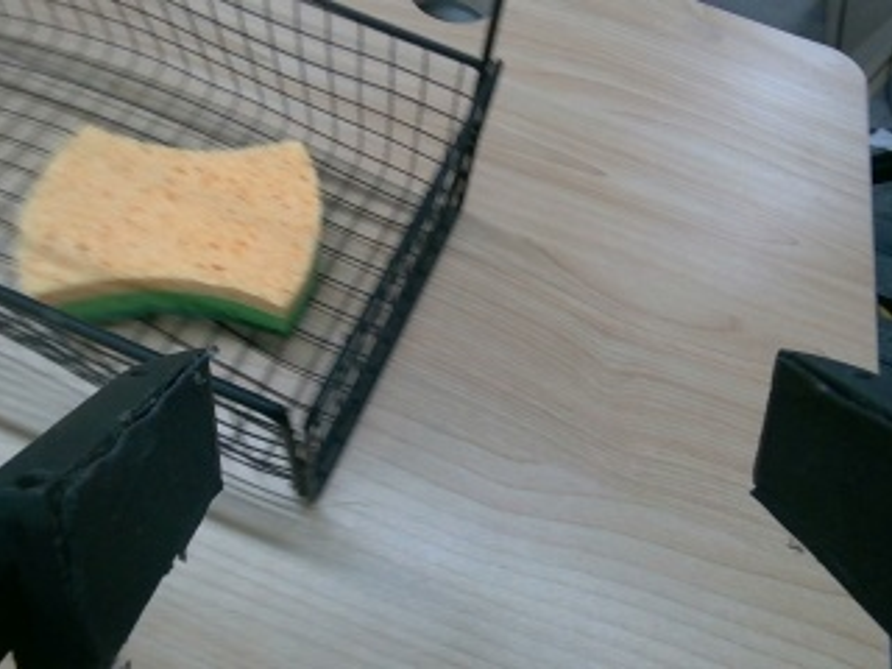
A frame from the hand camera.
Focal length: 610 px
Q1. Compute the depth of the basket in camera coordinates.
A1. approximately 287 millimeters

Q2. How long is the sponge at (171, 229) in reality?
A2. approximately 101 millimeters

